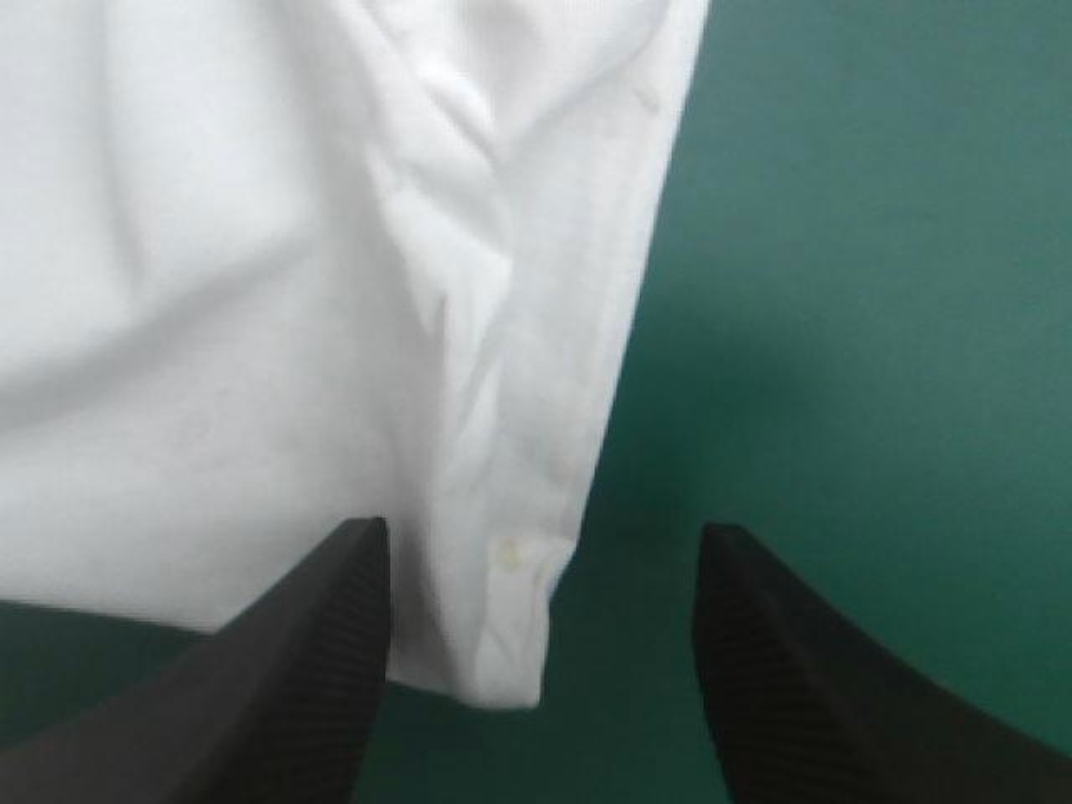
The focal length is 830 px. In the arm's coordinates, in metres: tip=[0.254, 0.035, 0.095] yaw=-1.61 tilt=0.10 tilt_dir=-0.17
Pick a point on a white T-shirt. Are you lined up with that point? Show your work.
White T-shirt: at (325, 242)
Spot straight below the gripper: (541, 534)
Offset right in the image ≈ -0.034 m
Offset up in the image ≈ 0.048 m
Image right, in the arm's axes = (cos(yaw), sin(yaw)) = (cos(-1.61), sin(-1.61)) = (-0.039, -0.999)
Image up, in the arm's axes = (-sin(yaw), cos(yaw)) = (0.999, -0.039)
Move = offset right · image right + offset up · image up = -0.034 · (-0.039, -0.999) + 0.048 · (0.999, -0.039) = (0.049, 0.032) m
Target = tip + move = (0.254, 0.035) + (0.049, 0.032) = (0.303, 0.067) m
Distance to move = √(0.049² + 0.032²) = 0.059 m
Lined up (within 0.02 m)? 0.059 ≥ 0.02, so no
